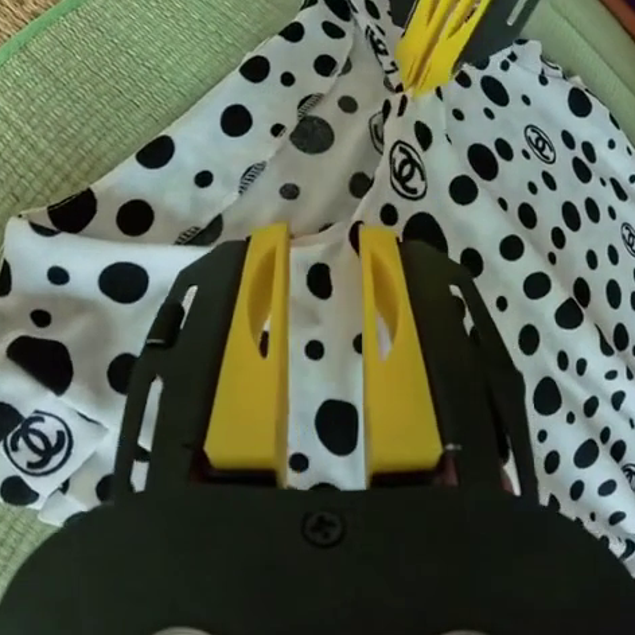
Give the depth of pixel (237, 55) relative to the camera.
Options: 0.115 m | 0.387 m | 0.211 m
0.211 m
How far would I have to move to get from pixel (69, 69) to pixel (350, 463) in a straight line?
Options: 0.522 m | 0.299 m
0.299 m
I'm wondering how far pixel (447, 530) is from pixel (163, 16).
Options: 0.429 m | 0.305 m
0.305 m
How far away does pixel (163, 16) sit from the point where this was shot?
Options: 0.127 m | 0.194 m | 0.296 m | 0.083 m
0.194 m
